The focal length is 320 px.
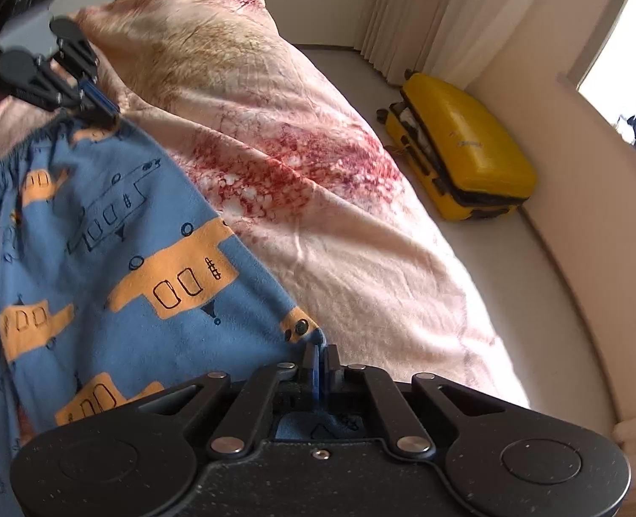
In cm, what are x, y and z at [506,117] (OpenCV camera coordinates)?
(82.4, -63.5, 112.3)

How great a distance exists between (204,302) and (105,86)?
34.3 cm

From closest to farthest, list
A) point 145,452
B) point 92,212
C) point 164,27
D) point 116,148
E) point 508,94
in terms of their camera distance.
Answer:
1. point 145,452
2. point 92,212
3. point 116,148
4. point 164,27
5. point 508,94

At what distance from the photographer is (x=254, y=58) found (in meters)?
0.28

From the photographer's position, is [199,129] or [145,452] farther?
[199,129]

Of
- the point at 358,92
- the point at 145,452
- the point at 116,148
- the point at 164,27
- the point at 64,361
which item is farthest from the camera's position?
the point at 358,92

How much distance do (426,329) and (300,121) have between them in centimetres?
18.7

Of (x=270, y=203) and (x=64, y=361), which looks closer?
(x=64, y=361)

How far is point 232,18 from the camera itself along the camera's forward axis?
30.0 centimetres

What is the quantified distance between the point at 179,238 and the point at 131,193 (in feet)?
0.20

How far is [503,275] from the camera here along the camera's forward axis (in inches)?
43.22

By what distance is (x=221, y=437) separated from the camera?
0.06m

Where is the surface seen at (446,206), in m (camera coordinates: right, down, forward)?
(0.487, -0.201, 1.127)

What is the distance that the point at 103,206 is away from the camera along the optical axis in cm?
18.8

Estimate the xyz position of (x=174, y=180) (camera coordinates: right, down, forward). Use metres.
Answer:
(-0.098, -0.055, 0.197)

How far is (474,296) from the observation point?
0.20m

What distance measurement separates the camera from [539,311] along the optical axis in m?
1.04

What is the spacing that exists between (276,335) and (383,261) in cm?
8.2

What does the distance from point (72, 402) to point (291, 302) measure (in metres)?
0.14

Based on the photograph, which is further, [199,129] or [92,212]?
[199,129]

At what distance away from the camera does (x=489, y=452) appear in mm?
47

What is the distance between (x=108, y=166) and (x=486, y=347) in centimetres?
30.6

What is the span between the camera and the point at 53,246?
0.580 ft
